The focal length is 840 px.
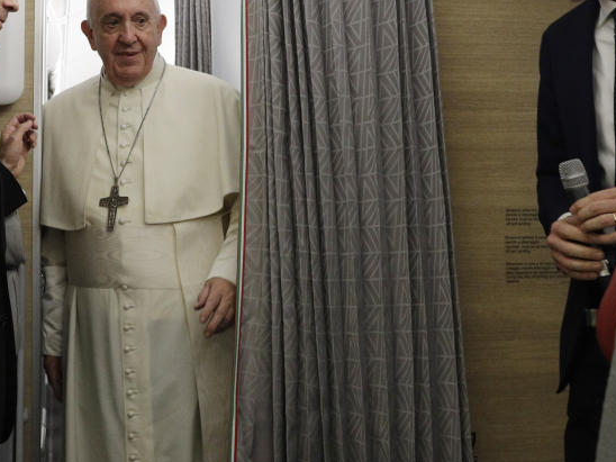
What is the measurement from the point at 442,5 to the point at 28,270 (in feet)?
5.33

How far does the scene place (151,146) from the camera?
270 centimetres

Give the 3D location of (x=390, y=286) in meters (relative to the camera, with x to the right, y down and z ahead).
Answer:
(0.25, 0.16, 2.48)

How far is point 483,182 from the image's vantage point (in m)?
2.87

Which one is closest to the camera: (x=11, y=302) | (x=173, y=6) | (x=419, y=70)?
(x=11, y=302)

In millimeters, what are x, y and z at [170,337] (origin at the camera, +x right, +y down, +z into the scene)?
(-416, 322, 2577)

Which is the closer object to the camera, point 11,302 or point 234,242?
point 11,302

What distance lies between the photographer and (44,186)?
270 cm

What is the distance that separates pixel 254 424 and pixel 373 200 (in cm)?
71

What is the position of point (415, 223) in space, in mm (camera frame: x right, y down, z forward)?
(325, -24, 2522)

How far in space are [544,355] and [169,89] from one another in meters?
1.57

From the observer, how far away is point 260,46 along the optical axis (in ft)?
7.86

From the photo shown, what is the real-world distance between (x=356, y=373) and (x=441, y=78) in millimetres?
1083

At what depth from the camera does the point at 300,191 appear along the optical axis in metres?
2.40

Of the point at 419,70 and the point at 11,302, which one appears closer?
the point at 11,302

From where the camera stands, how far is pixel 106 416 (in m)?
2.58

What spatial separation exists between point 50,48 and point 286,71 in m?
2.52

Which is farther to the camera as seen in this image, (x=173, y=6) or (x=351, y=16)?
(x=173, y=6)

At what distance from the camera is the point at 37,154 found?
8.69 feet

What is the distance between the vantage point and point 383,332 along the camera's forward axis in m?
2.44

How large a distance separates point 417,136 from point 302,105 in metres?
0.38

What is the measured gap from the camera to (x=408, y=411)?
96.7 inches

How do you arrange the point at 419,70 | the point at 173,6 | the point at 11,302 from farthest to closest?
1. the point at 173,6
2. the point at 419,70
3. the point at 11,302
